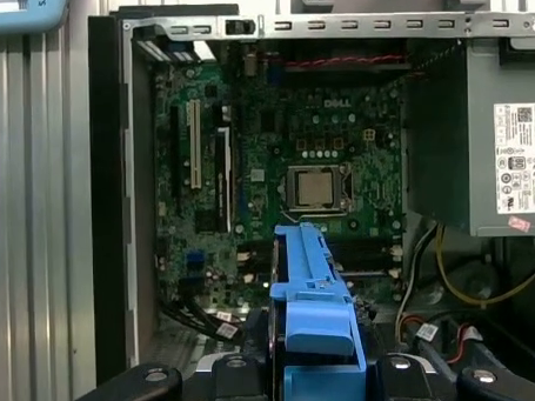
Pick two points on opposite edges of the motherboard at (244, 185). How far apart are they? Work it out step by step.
True span: about 24.5 cm
Opposite edges: (157, 186), (404, 184)
Span in pixels = sqrt((404 - 157)^2 + (186 - 184)^2) = 247 px
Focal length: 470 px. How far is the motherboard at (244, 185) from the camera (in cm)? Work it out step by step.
Depth = focal length * true span / span in pixels = 470 * 24.5 / 247 = 46.6 cm
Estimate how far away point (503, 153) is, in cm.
32.6
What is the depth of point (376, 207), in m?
0.465
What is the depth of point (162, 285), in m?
0.455
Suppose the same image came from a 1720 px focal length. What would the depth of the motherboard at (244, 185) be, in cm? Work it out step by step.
Depth = focal length * true span / span in pixels = 1720 * 24.5 / 247 = 170.6 cm
